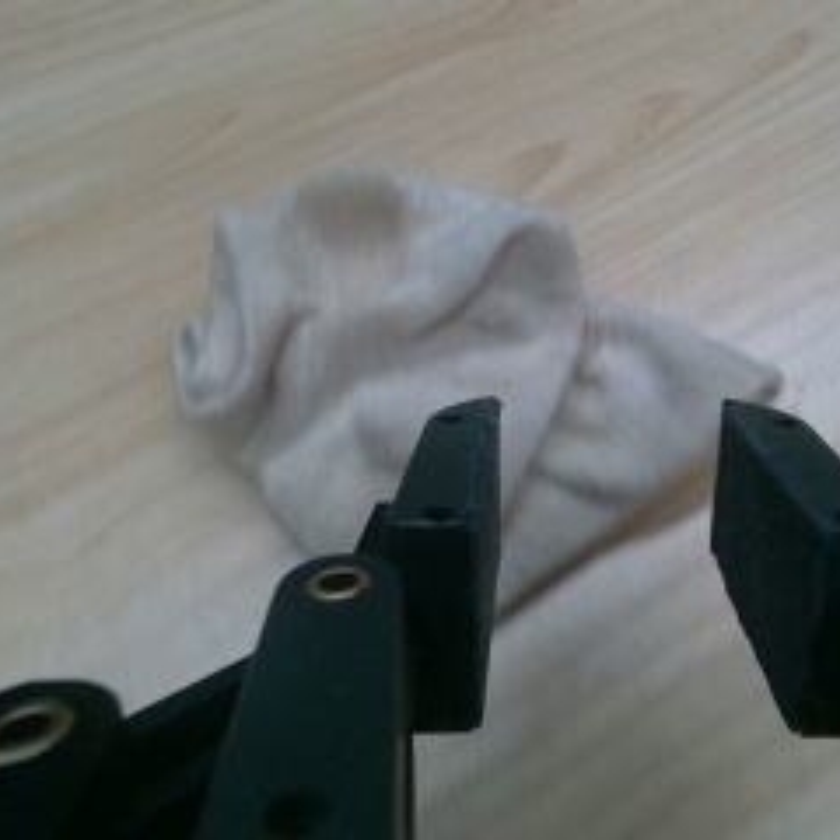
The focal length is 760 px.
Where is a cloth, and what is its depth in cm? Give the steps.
Position in the image: (397, 302)
Opposite edges: (217, 226), (622, 520)
Size in the image = sqrt((622 - 217)^2 + (520 - 226)^2) = 500 px
Real size: about 9.2 cm
Distance = focal length * real size / size in the image = 760 * 9.2 / 500 = 14.0 cm
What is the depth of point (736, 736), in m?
0.125
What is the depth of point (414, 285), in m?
0.138
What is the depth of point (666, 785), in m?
0.122
